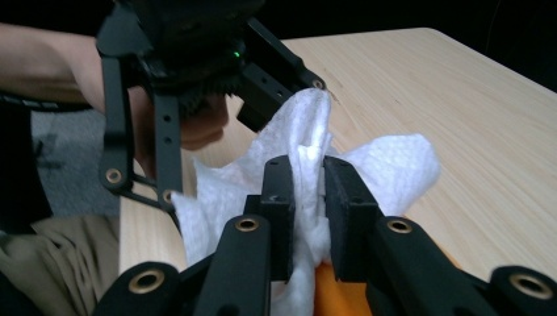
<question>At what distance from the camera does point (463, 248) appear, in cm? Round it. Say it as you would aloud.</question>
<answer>twenty-three centimetres</answer>
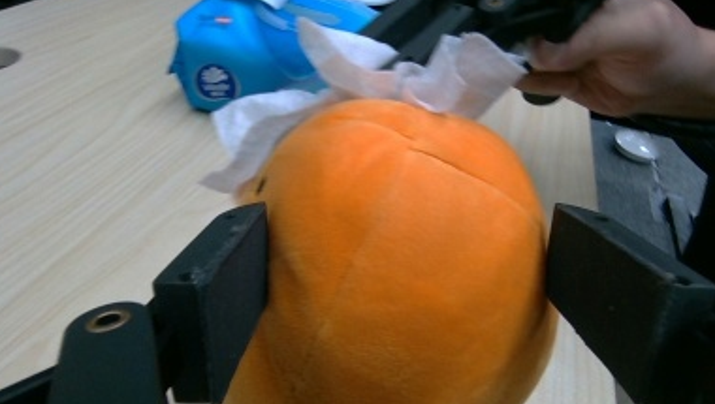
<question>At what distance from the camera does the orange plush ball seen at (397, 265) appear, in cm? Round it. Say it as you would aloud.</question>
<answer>eight centimetres</answer>
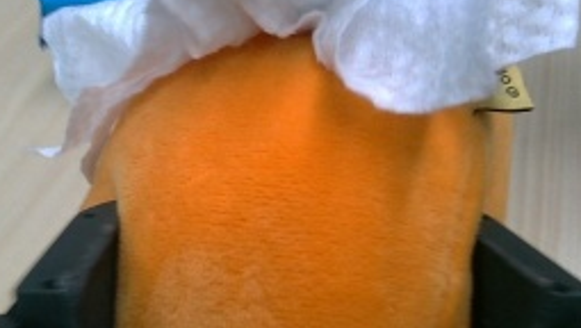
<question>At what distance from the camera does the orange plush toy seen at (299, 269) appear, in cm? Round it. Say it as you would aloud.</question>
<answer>seven centimetres</answer>
